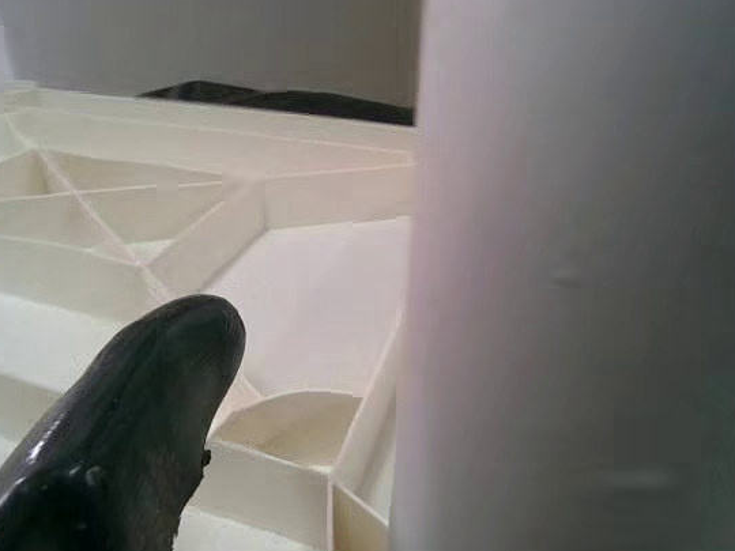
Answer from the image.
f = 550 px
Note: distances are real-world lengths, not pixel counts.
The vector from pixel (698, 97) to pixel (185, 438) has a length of 0.083 meters.
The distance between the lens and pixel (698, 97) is 0.073 meters.
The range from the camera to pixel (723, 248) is 0.076 meters.
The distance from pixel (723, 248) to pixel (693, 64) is 0.025 meters.
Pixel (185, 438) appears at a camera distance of 0.078 meters.
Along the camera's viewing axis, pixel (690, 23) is 0.075 meters out.
